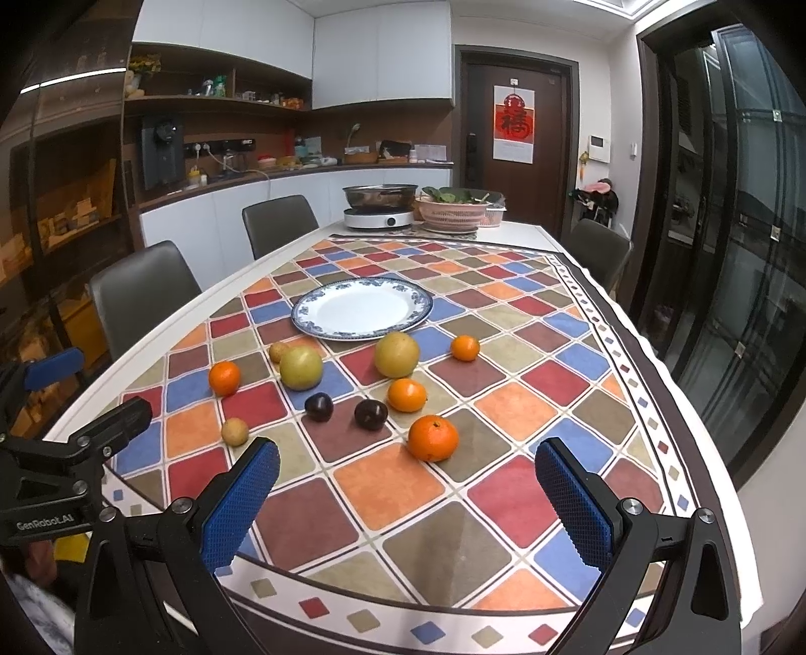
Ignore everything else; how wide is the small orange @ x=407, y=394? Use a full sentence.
To fit around the small orange @ x=407, y=394, the fingers should spread 3.7 cm.
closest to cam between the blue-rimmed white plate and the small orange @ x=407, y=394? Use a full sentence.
Between the blue-rimmed white plate and the small orange @ x=407, y=394, the one that comes first in depth is the small orange.
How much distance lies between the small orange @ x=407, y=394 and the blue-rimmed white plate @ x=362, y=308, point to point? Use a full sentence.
Measured point to point, the small orange @ x=407, y=394 and the blue-rimmed white plate @ x=362, y=308 are 23.8 cm apart.
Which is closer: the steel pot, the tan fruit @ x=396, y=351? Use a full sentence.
From the camera's viewpoint, the closer of the steel pot and the tan fruit @ x=396, y=351 is the tan fruit.
